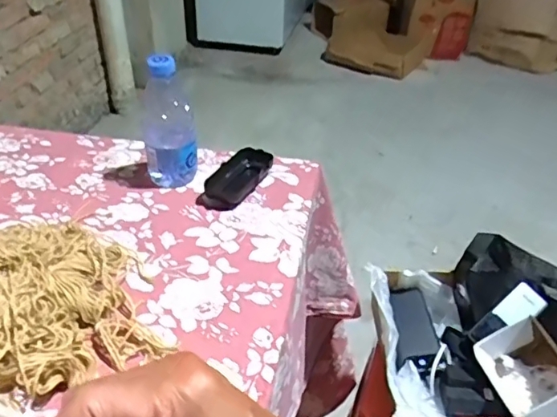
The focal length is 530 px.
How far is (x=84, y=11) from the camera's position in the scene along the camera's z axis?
233.7 cm

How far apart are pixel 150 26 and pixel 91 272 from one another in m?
2.423

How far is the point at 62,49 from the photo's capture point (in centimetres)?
213.7

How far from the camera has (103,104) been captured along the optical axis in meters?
2.513

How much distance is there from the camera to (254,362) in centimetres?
46.9

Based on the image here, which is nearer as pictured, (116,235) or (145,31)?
(116,235)

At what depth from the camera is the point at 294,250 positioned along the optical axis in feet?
1.951

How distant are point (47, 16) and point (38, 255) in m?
1.802

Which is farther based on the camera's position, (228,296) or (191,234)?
(191,234)

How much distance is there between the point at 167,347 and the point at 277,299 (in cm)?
11.9

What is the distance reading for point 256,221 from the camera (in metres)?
0.631

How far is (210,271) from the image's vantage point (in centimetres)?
56.1

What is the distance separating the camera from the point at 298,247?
1.979 feet

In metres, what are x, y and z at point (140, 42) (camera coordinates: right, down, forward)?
(-0.693, -0.839, 2.678)

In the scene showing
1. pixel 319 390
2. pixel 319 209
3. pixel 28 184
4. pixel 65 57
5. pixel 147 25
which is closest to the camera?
pixel 28 184

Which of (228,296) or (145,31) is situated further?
(145,31)

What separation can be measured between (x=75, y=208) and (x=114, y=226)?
0.066 metres

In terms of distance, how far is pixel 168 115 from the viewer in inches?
25.65

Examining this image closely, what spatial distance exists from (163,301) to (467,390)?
43.4 cm

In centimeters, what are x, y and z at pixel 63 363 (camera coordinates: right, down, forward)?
(-17.4, 12.5, 42.9)

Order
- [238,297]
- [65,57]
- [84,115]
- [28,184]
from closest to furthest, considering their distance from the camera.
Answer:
[238,297], [28,184], [65,57], [84,115]

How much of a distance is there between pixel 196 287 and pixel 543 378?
1.620 ft

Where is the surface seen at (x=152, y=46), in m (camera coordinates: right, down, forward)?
(-0.651, -0.833, 2.738)
